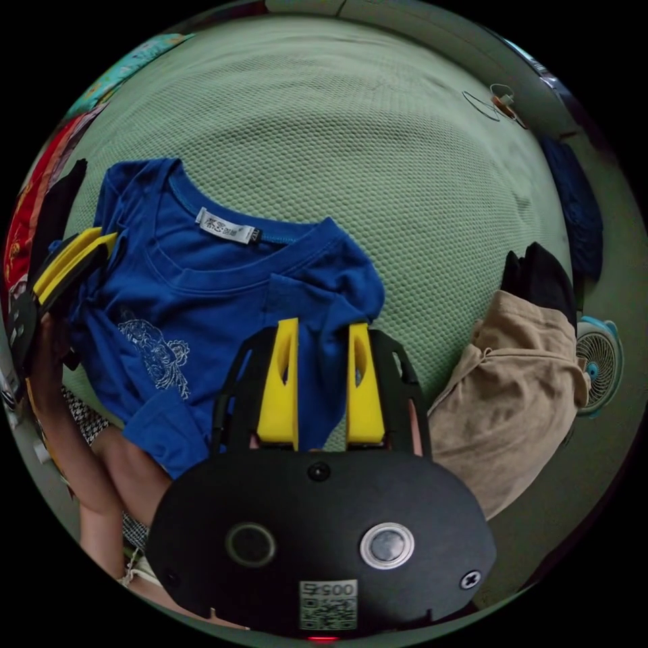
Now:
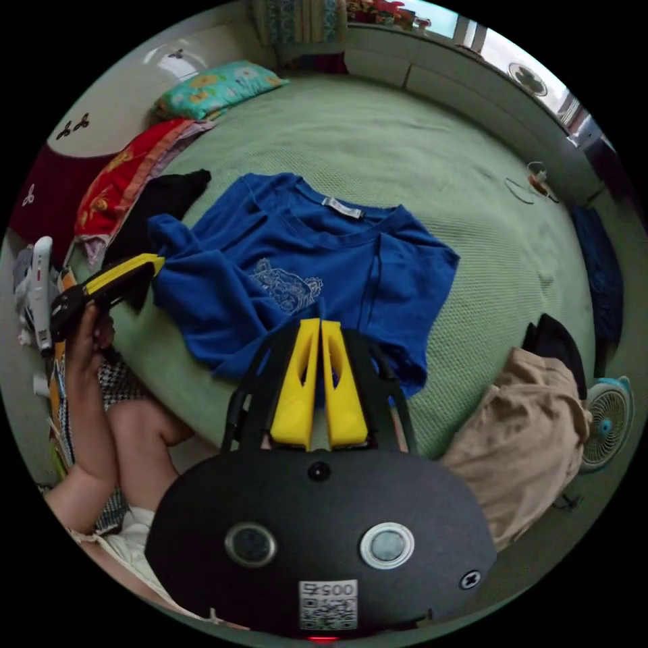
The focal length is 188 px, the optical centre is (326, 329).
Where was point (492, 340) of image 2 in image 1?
[464, 277]
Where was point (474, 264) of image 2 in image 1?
[430, 175]
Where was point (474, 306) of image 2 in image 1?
[436, 231]
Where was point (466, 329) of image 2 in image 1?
[426, 265]
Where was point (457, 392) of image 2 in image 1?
[421, 354]
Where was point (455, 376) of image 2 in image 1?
[417, 333]
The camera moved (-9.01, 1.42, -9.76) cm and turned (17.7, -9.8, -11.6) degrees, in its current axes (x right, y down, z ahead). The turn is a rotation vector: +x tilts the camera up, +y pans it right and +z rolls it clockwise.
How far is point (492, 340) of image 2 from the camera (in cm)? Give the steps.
Match in image 1: (464, 277)
Lens distortion: too large to triangulate
Depth ≈ 29.6 cm
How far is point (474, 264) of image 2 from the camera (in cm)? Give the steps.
Match in image 1: (430, 175)
Lens distortion: too large to triangulate
Depth ≈ 32.2 cm
